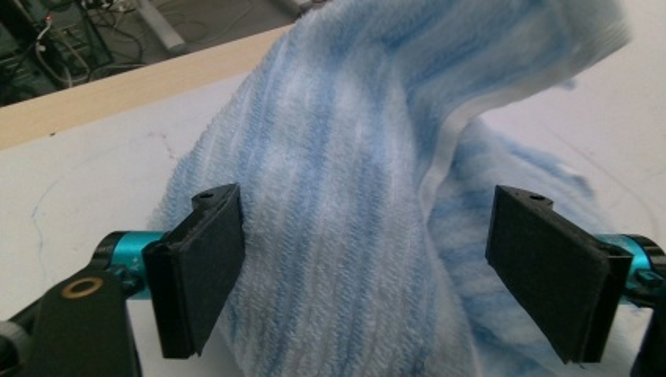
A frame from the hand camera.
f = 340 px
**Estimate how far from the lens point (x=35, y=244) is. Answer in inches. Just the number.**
6.5

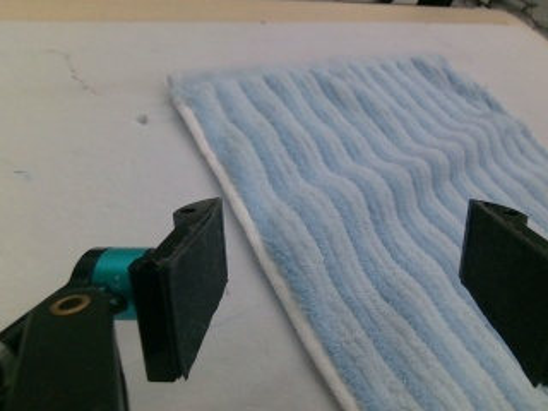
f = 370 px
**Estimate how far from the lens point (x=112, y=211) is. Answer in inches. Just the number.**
6.3

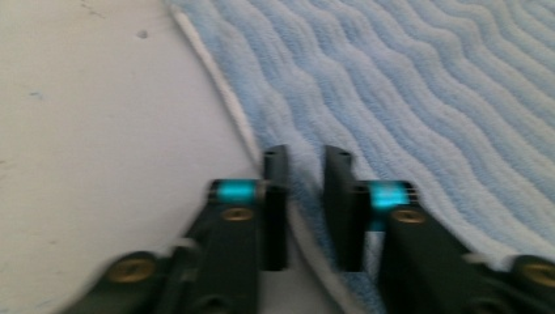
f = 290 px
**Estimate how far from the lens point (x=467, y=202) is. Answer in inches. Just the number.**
4.6

